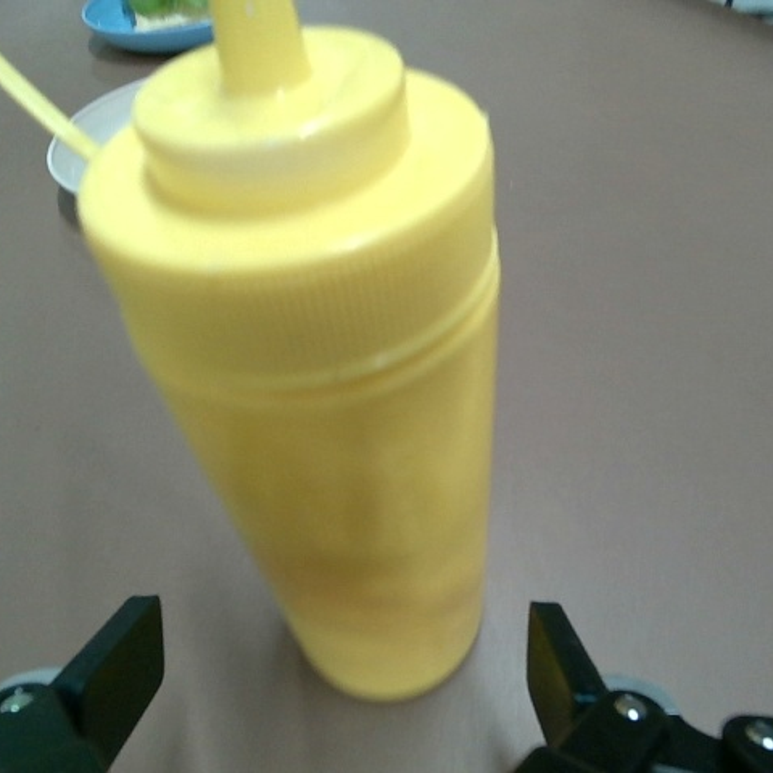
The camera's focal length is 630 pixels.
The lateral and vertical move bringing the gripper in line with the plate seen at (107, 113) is 19.5 cm left and 22.7 cm up.
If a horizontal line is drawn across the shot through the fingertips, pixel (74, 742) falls below it.
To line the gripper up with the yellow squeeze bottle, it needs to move 0.3 cm left.
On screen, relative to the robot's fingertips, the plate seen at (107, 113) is higher.
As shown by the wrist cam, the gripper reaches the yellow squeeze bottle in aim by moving up.
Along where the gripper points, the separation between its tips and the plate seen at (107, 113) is 32.0 cm.
